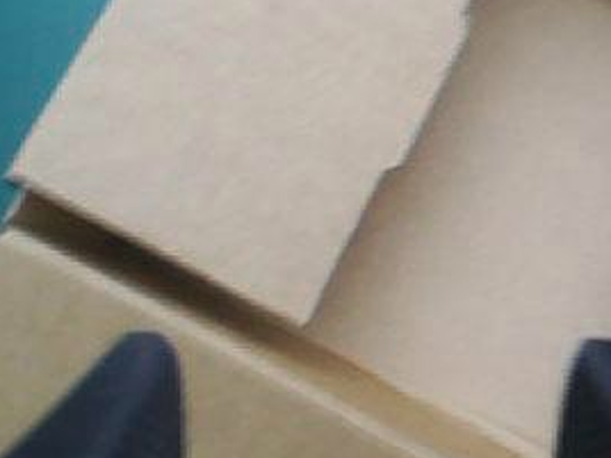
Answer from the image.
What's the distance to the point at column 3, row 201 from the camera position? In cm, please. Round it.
46 centimetres

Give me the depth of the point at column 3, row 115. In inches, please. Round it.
18 inches

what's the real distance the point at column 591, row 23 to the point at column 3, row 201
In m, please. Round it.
0.24 metres

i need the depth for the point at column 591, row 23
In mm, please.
435 millimetres

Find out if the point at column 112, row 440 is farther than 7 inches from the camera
no

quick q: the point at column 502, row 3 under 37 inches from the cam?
yes

